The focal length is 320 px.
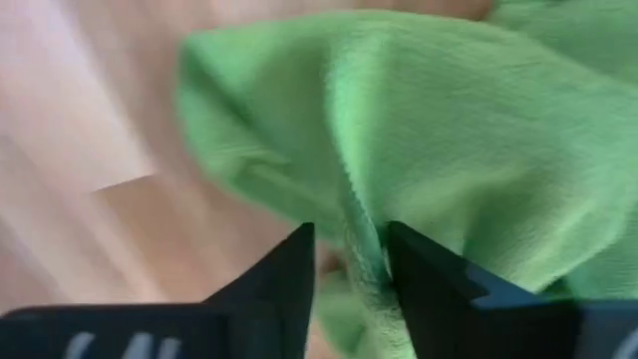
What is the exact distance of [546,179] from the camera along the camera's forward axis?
0.117 metres

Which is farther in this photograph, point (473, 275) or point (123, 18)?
point (123, 18)

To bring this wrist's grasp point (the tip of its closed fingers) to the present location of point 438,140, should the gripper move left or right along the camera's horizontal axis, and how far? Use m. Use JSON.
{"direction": "right", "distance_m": 0.031}

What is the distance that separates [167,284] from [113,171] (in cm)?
7.0

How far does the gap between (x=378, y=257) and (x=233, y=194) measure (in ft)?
0.264

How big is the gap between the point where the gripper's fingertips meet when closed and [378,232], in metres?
0.009

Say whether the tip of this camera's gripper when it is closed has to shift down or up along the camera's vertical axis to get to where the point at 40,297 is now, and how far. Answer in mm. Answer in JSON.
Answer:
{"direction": "down", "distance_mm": 48}

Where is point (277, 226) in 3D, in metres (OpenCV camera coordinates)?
(-0.023, 0.023, 0.163)

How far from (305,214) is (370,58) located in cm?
7.3

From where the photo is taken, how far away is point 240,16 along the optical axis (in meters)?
0.122

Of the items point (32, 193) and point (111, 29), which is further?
point (32, 193)

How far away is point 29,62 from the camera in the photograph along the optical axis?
12.8cm

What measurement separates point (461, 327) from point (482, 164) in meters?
0.074

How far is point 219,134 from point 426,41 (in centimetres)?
8.6

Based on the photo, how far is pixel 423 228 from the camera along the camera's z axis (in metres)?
0.129

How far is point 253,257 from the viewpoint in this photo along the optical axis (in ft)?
0.560

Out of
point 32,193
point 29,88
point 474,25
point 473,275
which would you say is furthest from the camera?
point 32,193

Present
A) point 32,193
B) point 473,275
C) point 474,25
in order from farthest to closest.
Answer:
point 32,193
point 474,25
point 473,275

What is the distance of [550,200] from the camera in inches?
4.64

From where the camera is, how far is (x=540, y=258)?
124 millimetres

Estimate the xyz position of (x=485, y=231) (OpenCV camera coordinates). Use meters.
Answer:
(0.063, 0.020, 0.125)

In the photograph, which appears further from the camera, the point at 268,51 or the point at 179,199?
the point at 179,199

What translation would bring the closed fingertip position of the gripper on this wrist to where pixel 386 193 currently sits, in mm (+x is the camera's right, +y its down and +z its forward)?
(13, -14, 13)

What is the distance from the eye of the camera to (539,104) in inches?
4.42

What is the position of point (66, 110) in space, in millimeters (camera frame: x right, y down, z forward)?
(-110, -30, 136)

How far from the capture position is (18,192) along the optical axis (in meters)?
0.153

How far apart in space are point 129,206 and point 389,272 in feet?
0.423
